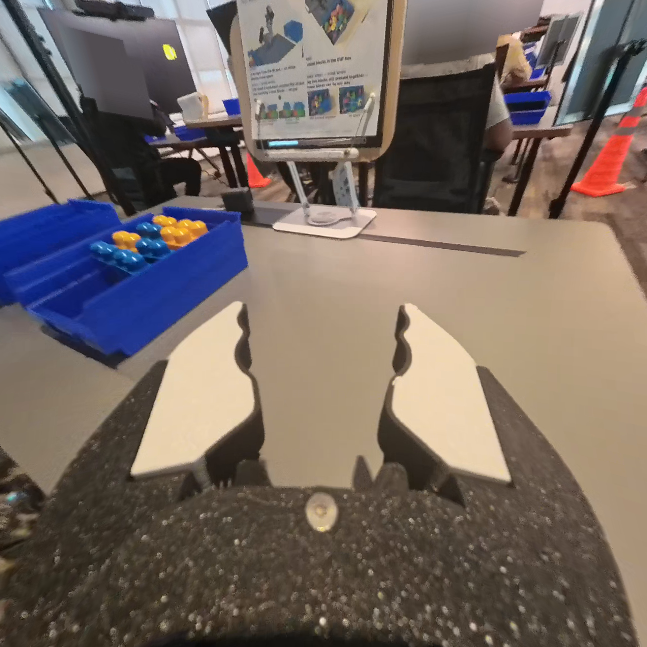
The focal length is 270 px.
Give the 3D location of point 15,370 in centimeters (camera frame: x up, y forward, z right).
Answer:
(-6.7, 38.6, -43.8)

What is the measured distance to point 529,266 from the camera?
44.3 centimetres

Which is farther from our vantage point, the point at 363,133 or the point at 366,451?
the point at 363,133

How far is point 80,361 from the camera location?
38.5 cm

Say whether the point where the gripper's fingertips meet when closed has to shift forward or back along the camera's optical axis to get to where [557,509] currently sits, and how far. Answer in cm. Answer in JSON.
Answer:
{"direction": "back", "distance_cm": 9.0}

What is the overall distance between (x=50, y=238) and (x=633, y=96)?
1587mm

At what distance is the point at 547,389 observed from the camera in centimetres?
27.9

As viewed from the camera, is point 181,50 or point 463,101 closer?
point 463,101

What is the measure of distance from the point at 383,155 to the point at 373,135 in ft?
2.96

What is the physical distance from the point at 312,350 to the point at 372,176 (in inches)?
140.67

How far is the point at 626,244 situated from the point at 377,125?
2.31 meters

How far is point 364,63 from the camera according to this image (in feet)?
1.43

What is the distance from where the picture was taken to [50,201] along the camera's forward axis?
403.6cm

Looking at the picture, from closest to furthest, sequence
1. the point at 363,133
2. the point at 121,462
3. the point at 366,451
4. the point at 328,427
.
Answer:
1. the point at 121,462
2. the point at 366,451
3. the point at 328,427
4. the point at 363,133

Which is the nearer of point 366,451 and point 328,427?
point 366,451

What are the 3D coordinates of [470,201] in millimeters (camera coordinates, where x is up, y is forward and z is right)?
(546, 1216, 661)

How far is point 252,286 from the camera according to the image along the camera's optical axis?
486 millimetres

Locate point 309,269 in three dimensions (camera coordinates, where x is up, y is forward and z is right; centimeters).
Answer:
(10.1, 51.0, -2.6)

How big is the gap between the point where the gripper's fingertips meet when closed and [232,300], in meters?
0.35

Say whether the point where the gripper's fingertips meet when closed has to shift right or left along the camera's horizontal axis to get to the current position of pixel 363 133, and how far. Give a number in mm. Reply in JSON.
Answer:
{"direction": "right", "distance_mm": 71}

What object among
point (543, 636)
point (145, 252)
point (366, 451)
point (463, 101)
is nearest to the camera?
point (543, 636)

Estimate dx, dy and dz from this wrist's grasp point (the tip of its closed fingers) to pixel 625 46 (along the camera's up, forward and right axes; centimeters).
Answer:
(72.5, 57.6, 80.1)

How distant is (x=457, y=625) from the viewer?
38 mm

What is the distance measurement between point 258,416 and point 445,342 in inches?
2.75

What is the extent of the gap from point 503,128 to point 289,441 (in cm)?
138.9

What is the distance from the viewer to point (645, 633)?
158mm

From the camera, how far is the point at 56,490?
55mm
